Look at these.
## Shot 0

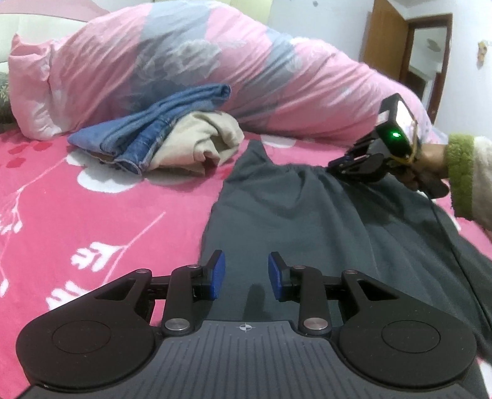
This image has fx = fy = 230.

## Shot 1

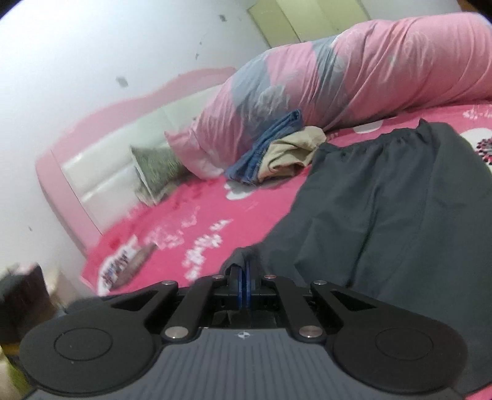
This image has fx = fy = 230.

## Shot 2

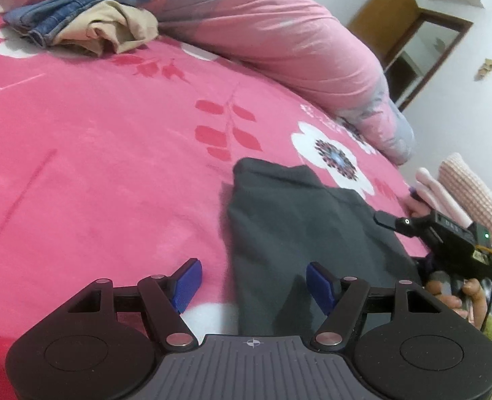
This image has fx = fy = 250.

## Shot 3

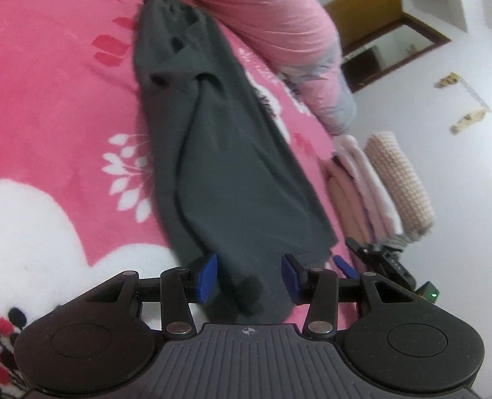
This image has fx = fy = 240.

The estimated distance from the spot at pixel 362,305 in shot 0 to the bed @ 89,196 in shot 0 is 28.3 cm.
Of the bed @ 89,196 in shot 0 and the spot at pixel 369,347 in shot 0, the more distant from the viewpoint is the bed @ 89,196 in shot 0.
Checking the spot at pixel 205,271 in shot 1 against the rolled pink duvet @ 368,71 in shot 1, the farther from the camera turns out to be the rolled pink duvet @ 368,71 in shot 1.
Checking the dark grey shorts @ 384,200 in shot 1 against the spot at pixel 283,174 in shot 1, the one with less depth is the dark grey shorts @ 384,200 in shot 1.
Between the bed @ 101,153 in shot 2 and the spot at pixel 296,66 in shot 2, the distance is 57.1 cm.
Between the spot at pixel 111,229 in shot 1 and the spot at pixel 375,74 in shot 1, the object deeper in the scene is the spot at pixel 111,229 in shot 1.
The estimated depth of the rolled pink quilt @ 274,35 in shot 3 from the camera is 55.0 cm.
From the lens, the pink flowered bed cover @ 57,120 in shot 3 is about 12.4 cm away.
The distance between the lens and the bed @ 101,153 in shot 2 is 17.3 cm.
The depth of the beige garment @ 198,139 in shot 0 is 27.8 cm.
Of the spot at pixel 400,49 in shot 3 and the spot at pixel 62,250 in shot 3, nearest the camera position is the spot at pixel 62,250 in shot 3.
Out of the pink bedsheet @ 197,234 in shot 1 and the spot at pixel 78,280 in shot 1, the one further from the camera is the spot at pixel 78,280 in shot 1.
